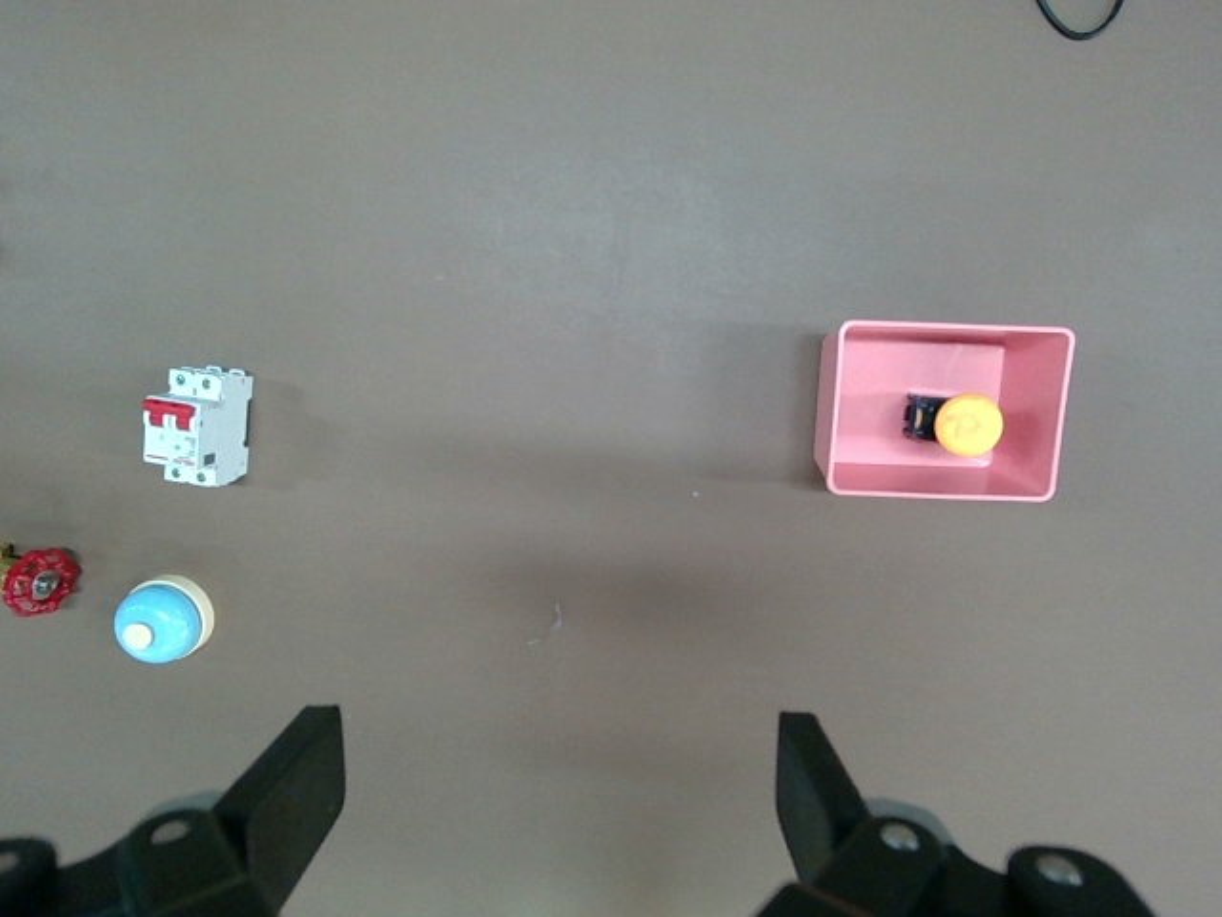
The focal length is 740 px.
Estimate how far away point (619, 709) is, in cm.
57.4
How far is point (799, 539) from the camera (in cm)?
54.8
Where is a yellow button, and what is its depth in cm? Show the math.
Location: (969, 425)
Opposite edges: (934, 425), (1003, 425)
Apparent size = 1003 - 934 = 69 px
Actual size ≈ 4.0 cm
Distance from the camera = focal length * actual size / apparent size = 740 * 4.0 / 69 = 42.9 cm
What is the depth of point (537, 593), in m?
0.559
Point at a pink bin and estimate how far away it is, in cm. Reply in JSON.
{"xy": [881, 362], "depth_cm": 52.1}
